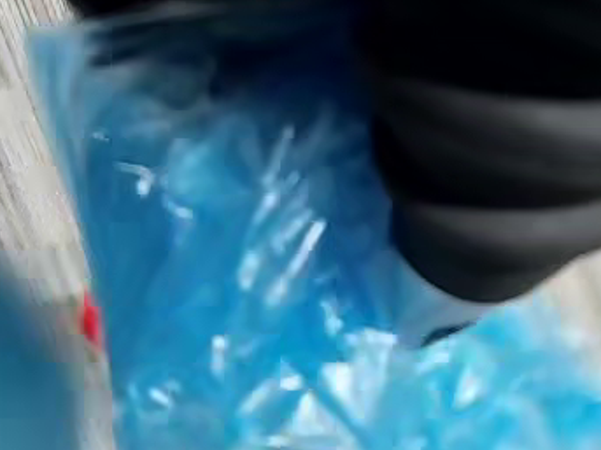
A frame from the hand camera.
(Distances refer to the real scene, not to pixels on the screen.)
[INFO] Euclidean point (98, 272)–point (188, 16): 7.8 centimetres
[INFO] depth reading for point (328, 79): 7.0 centimetres
[INFO] proximity winner point (98, 272) vs point (155, 114): point (155, 114)
[INFO] point (328, 79) to point (479, 331) dist: 5.4 centimetres
[INFO] range to point (286, 230): 12.2 centimetres
[INFO] depth to point (49, 247): 54.7 centimetres
